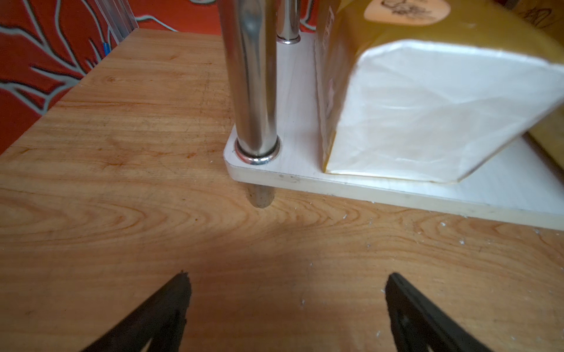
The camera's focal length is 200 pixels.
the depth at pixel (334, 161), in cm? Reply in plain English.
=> The depth of pixel (334, 161) is 11.0 cm.
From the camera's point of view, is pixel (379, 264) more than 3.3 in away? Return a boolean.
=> true
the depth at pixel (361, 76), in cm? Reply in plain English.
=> Pixel (361, 76) has a depth from the camera of 7.3 cm.
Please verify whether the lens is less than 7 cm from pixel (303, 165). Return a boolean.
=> false
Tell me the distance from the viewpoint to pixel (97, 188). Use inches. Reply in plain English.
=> From the lens, pixel (97, 188) is about 6.9 in away.
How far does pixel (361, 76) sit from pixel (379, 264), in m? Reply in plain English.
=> The actual distance between pixel (379, 264) and pixel (361, 76) is close to 0.138 m.
